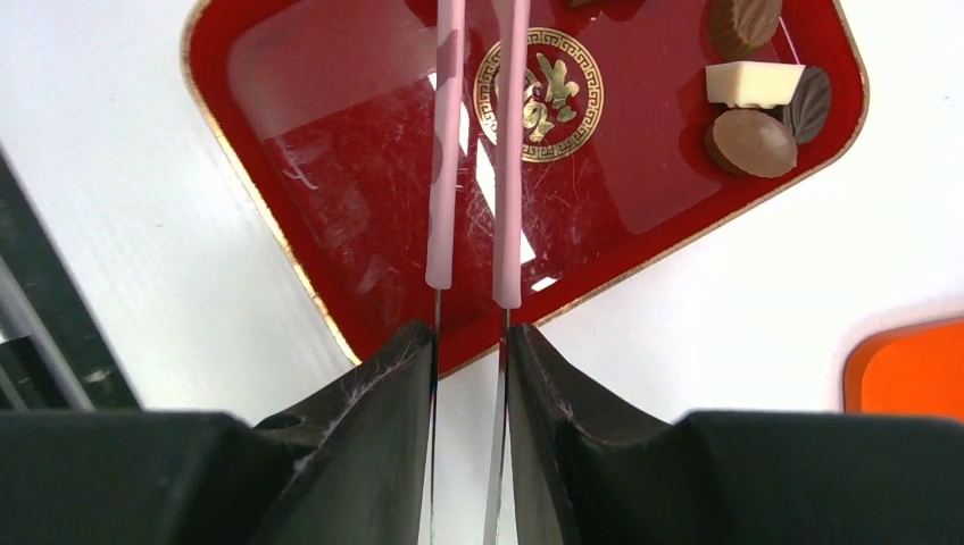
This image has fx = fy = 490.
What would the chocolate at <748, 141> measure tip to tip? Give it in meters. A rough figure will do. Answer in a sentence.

The real-world length of the chocolate at <748, 141> comes to approximately 0.04 m.

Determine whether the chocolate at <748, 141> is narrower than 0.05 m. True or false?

True.

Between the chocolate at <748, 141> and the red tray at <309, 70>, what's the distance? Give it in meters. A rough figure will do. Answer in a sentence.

From the chocolate at <748, 141> to the red tray at <309, 70> it is 0.18 m.

